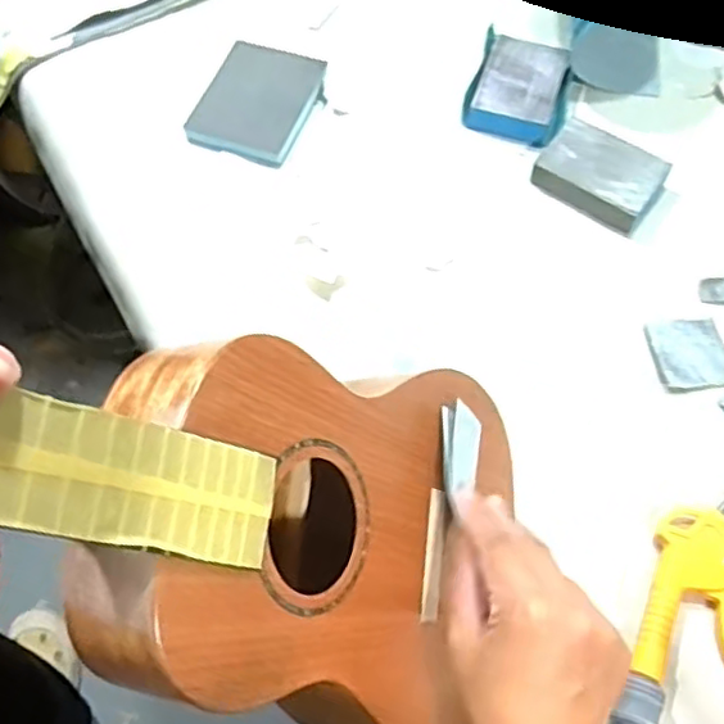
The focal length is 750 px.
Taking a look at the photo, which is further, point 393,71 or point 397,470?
point 393,71

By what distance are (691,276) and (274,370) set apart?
42.7 centimetres

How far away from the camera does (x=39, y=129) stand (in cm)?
71.6

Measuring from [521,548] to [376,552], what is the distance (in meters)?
0.070

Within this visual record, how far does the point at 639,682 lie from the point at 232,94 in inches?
22.87

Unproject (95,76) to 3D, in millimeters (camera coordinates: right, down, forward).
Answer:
(-255, -273, 720)

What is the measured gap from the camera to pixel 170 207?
0.656m

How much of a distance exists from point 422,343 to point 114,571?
37.2 cm

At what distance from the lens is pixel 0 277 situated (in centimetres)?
158.3

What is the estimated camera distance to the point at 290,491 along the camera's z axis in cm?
41.9

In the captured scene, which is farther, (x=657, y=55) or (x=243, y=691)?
(x=657, y=55)

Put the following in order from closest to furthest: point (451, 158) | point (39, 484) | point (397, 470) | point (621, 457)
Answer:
point (39, 484)
point (397, 470)
point (621, 457)
point (451, 158)

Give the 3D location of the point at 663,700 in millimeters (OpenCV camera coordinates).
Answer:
(184, 206, 459)

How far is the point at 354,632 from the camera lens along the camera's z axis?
1.139ft

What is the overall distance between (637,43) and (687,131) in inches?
4.41

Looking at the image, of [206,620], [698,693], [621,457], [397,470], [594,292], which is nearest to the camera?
[206,620]

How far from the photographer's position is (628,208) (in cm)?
62.1

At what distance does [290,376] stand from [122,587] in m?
0.110

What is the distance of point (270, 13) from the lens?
2.482ft

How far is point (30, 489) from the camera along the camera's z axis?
230 mm

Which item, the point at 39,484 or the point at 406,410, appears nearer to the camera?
the point at 39,484

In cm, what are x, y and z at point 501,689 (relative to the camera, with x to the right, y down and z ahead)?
(6.1, 14.4, 33.1)

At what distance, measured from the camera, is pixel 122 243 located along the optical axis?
25.54 inches
